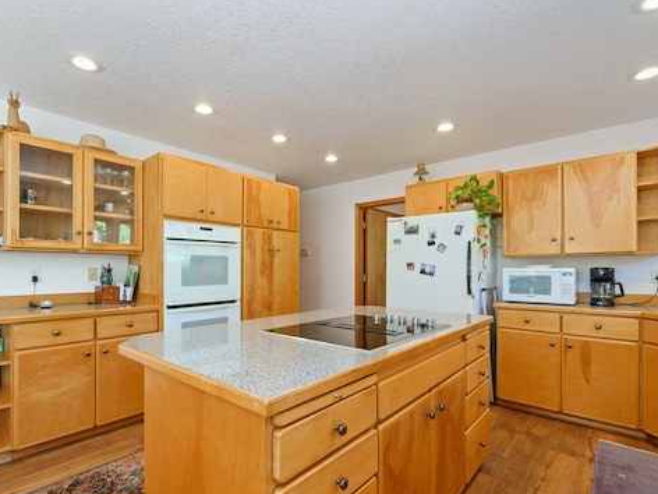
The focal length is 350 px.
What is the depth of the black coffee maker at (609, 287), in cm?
279.1
